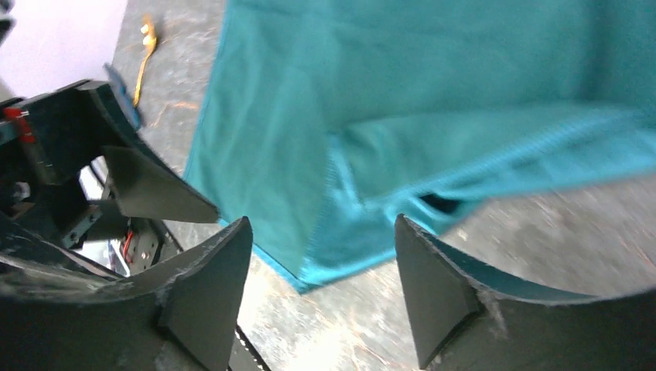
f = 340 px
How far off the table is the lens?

roughly 23.7 cm

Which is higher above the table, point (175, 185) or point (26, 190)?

point (26, 190)

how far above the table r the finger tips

roughly 11.8 cm

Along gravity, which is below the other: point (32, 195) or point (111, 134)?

point (111, 134)

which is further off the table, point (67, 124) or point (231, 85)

point (67, 124)

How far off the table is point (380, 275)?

roughly 0.0 cm

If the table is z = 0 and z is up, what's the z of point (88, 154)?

roughly 15.5 cm

